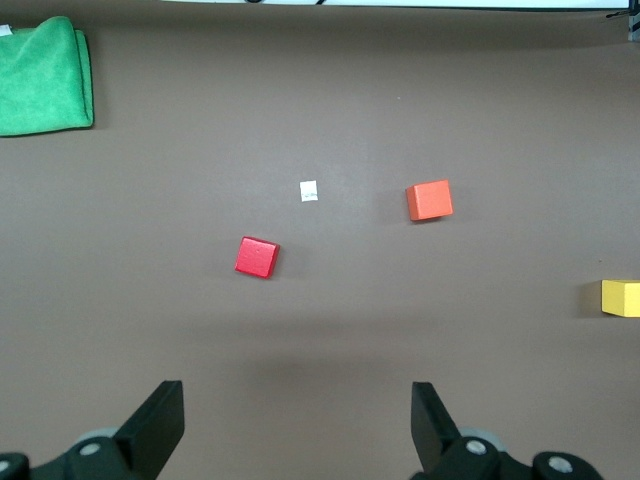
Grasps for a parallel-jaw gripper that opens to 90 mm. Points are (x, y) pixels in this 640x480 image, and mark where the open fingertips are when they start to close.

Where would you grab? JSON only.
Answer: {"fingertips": [[403, 185], [447, 219]]}

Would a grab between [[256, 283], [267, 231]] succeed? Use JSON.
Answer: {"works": true}

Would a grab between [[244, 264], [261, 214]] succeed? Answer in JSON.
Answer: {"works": false, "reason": "finger_hits_object"}

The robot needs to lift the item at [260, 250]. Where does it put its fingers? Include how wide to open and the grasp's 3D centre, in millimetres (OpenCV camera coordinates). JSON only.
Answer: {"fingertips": [[235, 250], [282, 262]], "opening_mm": 71, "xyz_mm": [-94, 18, 569]}

